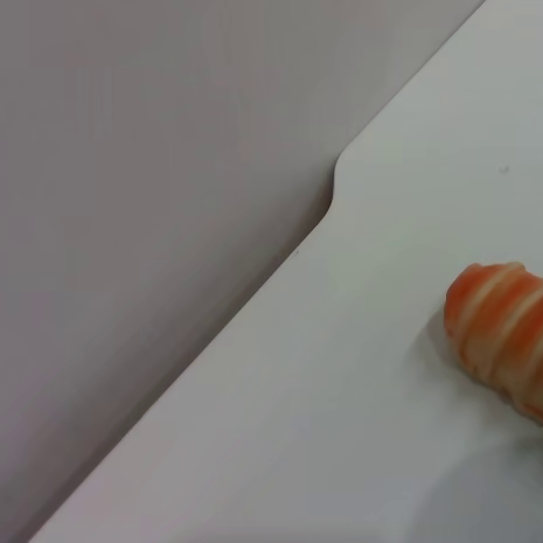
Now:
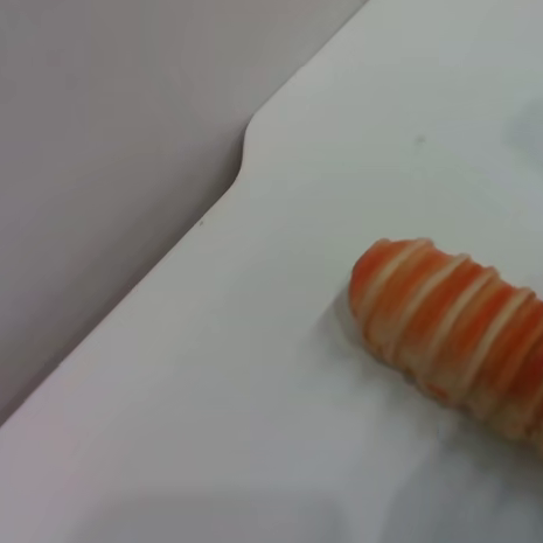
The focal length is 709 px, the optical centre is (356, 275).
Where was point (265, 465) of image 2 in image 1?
[368, 480]
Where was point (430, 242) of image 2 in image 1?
[521, 266]
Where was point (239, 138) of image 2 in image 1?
[329, 174]
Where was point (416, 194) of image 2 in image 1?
[502, 222]
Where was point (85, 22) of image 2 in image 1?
[204, 71]
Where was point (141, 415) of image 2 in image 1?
[250, 432]
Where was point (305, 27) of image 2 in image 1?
[390, 68]
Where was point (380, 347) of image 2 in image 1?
[475, 368]
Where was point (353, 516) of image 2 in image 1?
[456, 531]
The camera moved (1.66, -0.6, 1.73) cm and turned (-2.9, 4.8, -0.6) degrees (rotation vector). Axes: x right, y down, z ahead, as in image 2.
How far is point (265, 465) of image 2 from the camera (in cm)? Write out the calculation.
In image 1: (368, 480)
Lens distortion: small
Corrected for the turn = (368, 480) rotated by (2.9, -4.8, 0.6) degrees = (307, 442)
Shift in x = 307 - 265 = 42 px
Pixels from centre = 307 - 356 = -49 px
Depth = (focal length * move right - pixels from centre * move ahead) / shift = (709 * 1.66 - (-49) * 1.73) / 42 = (1176.94 - (-84.77)) / 42 = 1261.71 / 42 = 30.0 cm
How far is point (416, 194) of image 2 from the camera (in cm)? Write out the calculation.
In image 1: (502, 222)
Lens distortion: small
Corrected for the turn = (502, 222) rotated by (2.9, -4.8, 0.6) degrees = (442, 188)
Shift in x = 442 - 416 = 26 px
Pixels from centre = 442 - 356 = 86 px
Depth = (focal length * move right - pixels from centre * move ahead) / shift = (709 * 1.66 - 86 * 1.73) / 26 = (1176.94 - 148.78) / 26 = 1028.16 / 26 = 39.5 cm
